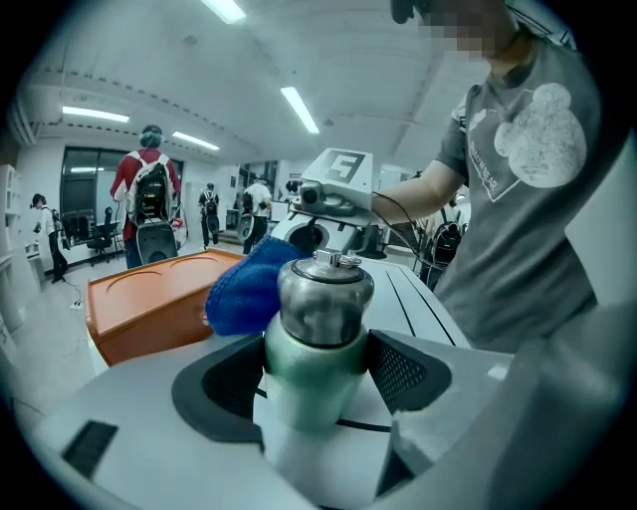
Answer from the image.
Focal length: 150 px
How far does the drink container at pixel (317, 329) lie from the point of view of this shot?
Approx. 0.064 m.

How far back from the point at (397, 138) is the point at (296, 146) along the optical axis?
Approx. 1.037 m.

Find which of the point at (271, 286) and the point at (300, 355) lies farther from the camera.
The point at (271, 286).

Compare the depth of the point at (326, 387) and the point at (266, 276). Which is farther?
The point at (266, 276).

What's the z-distance of the point at (320, 169) from the camera?
Approx. 0.175 m.

Determine the distance from the drink container at pixel (317, 329) to the point at (320, 169).
Approx. 0.181 m.

